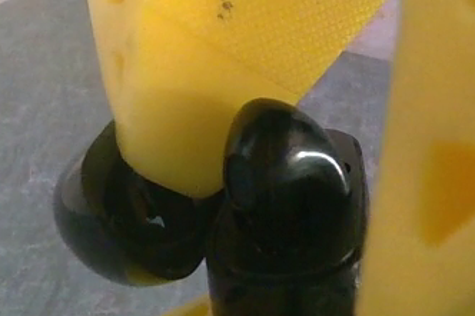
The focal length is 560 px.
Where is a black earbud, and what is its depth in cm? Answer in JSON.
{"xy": [138, 232], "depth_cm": 7.5}
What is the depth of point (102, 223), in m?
0.074
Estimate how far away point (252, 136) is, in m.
0.069
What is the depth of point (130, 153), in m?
0.072
